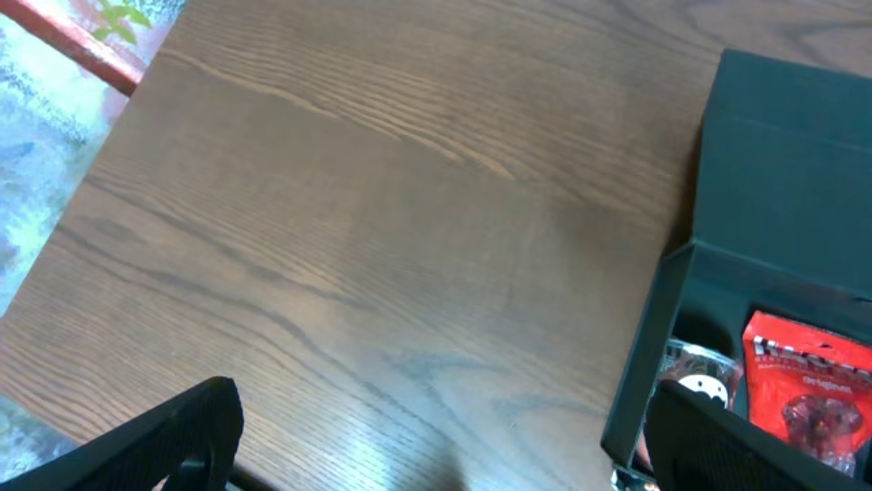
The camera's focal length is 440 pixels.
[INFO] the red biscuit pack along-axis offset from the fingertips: 208 mm
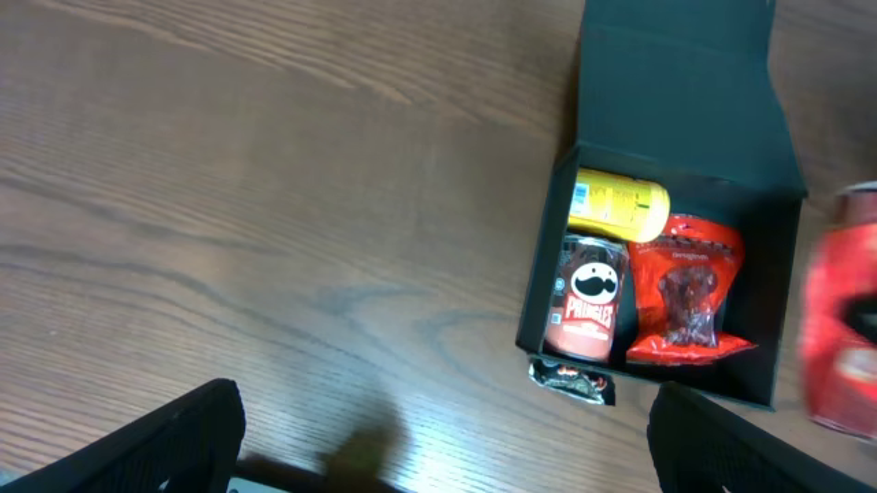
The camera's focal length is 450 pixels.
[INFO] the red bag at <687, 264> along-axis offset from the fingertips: 284 mm
